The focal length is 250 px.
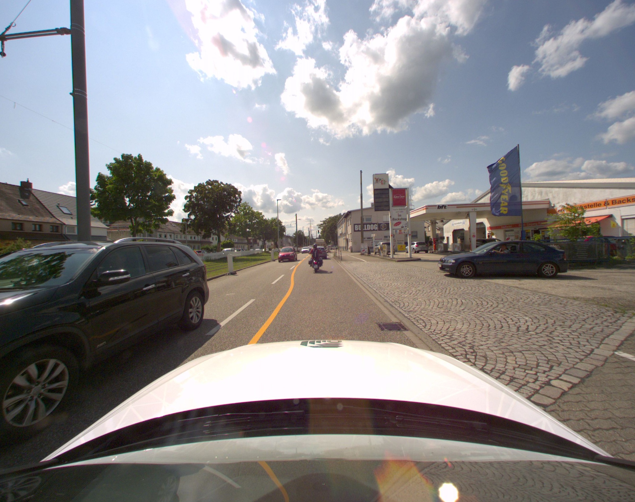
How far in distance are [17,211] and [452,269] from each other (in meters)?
44.6

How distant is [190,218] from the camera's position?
37688 millimetres

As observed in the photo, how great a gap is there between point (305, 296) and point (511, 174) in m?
12.5

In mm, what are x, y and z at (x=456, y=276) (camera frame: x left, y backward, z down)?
(-5551, -10192, 1007)

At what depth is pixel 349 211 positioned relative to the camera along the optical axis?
150 feet

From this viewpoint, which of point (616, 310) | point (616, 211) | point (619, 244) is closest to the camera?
point (616, 310)

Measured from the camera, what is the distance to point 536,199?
85.6ft

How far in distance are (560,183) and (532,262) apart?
70.3 ft

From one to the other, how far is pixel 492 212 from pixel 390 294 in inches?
388

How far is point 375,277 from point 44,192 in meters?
47.3

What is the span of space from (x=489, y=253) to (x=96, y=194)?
86.9 feet

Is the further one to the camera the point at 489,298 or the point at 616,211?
the point at 616,211

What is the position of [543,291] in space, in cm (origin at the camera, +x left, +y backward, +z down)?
(-587, -663, 105)

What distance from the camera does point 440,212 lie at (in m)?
24.8

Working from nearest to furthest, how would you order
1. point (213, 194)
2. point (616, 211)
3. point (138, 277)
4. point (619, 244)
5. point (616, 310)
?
point (138, 277) → point (616, 310) → point (619, 244) → point (616, 211) → point (213, 194)

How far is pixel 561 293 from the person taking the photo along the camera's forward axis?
641 cm

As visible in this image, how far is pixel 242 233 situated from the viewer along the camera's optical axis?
5248 cm

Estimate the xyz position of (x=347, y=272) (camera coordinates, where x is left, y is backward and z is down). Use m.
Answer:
(-1.71, -14.27, 1.19)

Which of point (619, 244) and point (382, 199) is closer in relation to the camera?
point (619, 244)

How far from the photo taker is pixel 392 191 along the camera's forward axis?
2182 centimetres

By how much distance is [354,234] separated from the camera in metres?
46.0

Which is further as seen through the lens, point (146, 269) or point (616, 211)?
point (616, 211)

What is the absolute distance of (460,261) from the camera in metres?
9.74
